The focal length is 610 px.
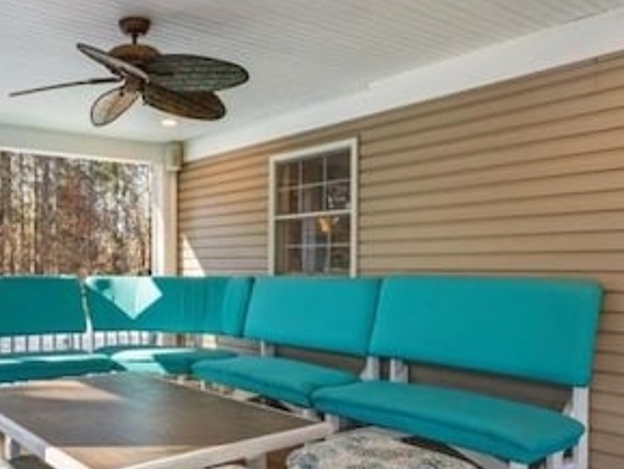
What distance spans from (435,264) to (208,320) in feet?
7.13

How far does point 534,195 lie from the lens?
4.15 meters

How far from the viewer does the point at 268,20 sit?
11.9 ft

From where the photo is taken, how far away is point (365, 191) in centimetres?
506

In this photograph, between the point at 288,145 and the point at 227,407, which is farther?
the point at 288,145

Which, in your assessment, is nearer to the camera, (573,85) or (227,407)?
(227,407)

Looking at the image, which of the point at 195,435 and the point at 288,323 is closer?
the point at 195,435

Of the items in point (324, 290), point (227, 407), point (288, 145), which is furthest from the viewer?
point (288, 145)

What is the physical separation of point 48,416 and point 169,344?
3476mm

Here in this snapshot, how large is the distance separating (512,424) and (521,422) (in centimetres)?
8

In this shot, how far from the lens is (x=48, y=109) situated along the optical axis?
4.99m

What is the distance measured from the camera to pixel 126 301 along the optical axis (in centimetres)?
557

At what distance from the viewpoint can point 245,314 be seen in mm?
5405

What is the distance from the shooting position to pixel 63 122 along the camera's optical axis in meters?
5.46

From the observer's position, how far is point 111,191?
9.60 metres

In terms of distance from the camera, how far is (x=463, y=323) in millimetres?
4040

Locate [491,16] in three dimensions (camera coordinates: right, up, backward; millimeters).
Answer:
(939, 1214, -3843)

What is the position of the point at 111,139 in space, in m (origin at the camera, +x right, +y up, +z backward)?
(-2.16, 1.02, -6.23)

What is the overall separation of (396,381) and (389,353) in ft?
0.64

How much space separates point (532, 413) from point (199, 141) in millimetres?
4360

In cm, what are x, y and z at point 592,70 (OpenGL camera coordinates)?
(151, 91, -399)

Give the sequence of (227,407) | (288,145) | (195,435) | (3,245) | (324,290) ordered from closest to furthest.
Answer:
(195,435) < (227,407) < (324,290) < (288,145) < (3,245)

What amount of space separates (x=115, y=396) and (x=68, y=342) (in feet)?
9.85
